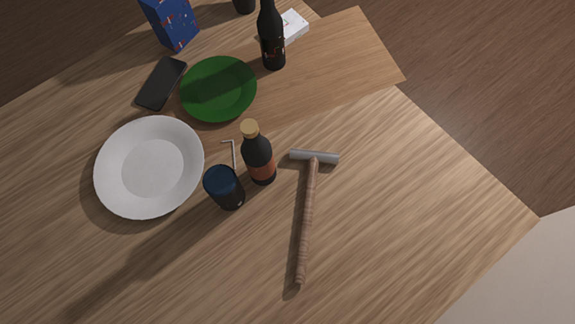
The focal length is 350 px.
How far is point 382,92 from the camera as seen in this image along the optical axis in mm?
865

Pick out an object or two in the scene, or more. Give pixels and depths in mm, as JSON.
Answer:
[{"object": "can", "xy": [224, 187], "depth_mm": 662}, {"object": "plate", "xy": [217, 89], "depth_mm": 884}, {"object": "bottle", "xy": [257, 153], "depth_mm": 642}]

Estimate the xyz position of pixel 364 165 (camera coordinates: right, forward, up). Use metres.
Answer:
(0.175, 0.796, -0.008)

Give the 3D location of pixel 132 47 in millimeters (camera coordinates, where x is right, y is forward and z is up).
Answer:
(-419, 949, 308)

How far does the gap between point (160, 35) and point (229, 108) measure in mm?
271

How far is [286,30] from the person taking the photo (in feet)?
3.00

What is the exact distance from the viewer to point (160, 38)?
36.03 inches

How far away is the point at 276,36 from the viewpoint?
2.593ft

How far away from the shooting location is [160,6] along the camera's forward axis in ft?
2.62

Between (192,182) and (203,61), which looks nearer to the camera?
(192,182)

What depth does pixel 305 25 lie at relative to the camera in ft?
3.01

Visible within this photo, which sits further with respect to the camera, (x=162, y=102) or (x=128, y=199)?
(x=162, y=102)

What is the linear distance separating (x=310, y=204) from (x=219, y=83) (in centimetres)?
39.2

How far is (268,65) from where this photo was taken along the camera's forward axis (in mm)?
883

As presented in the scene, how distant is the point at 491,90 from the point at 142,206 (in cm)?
152.5

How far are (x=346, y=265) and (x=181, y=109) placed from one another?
21.10 inches

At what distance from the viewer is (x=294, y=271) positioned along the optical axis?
0.70 metres

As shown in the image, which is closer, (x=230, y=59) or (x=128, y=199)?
(x=128, y=199)
